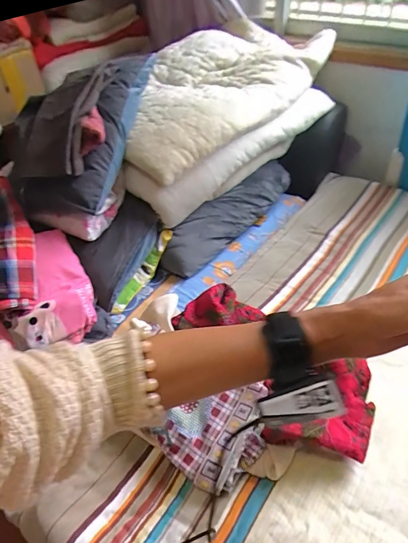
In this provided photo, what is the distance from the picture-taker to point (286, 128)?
1322 mm

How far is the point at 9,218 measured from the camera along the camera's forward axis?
1145mm

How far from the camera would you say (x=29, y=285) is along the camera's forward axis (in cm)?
104.1

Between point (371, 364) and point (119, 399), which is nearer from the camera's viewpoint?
point (119, 399)

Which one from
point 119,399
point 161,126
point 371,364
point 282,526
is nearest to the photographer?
point 119,399

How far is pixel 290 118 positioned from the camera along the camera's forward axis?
4.332 ft

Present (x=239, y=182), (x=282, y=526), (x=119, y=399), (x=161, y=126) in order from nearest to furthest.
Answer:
(x=119, y=399), (x=282, y=526), (x=161, y=126), (x=239, y=182)

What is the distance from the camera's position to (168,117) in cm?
117.5

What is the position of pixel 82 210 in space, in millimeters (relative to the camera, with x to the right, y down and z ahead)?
(-351, -178, 1098)

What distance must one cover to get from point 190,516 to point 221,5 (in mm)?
1897

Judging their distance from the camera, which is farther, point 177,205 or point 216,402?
point 177,205

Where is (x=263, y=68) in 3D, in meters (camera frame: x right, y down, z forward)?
(0.197, -0.669, 1.247)

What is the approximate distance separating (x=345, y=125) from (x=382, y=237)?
0.476 meters

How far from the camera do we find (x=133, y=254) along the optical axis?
1.193 m

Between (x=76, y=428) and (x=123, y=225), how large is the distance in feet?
3.213

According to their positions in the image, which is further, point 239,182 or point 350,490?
point 239,182

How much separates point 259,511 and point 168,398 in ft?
2.155

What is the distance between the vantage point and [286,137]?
1.357m

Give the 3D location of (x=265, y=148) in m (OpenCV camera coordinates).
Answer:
(0.213, -0.423, 1.302)

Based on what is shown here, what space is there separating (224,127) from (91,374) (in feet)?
3.323

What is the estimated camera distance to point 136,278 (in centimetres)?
127.4

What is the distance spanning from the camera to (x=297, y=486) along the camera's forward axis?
837 mm

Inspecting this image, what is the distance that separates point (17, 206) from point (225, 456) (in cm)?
93.3
